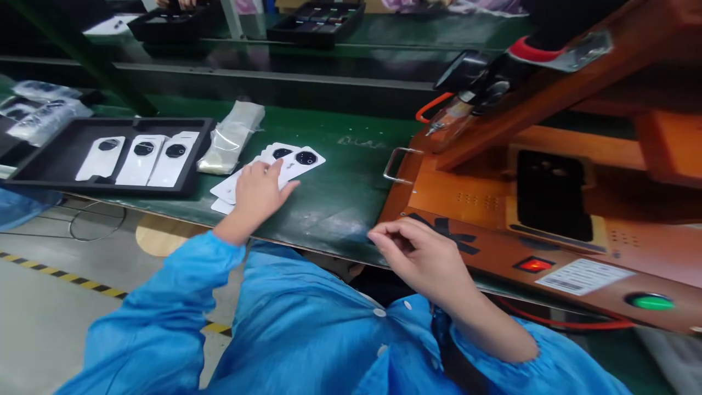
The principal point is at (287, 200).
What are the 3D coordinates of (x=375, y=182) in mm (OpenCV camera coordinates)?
(200, -53, 399)

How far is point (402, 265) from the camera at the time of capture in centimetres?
19.6

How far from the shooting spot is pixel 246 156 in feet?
1.421

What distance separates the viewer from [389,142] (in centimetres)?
44.7

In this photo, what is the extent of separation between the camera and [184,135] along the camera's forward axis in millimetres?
455

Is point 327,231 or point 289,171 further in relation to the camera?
point 289,171

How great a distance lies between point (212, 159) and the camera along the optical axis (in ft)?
1.297

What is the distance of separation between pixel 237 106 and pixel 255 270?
595 mm

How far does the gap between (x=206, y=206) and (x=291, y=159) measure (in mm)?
240

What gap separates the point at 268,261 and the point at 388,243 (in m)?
0.375

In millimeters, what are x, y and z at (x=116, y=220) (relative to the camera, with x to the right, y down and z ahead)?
(-1203, 194, 1242)

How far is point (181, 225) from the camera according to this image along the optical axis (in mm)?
686

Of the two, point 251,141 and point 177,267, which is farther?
point 251,141

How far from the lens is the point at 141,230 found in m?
0.682

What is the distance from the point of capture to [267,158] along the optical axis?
1.396 feet

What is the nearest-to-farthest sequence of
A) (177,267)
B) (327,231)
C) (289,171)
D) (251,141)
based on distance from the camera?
(177,267) → (327,231) → (289,171) → (251,141)

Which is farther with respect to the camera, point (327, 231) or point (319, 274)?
point (319, 274)

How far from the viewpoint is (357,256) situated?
1.089 ft

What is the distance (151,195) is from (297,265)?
42.1 cm

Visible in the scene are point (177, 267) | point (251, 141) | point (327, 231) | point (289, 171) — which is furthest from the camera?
point (251, 141)

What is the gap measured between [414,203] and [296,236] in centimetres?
21.5

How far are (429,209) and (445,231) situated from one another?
0.166 feet

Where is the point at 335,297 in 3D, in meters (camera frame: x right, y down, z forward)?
(0.098, 0.261, 0.355)
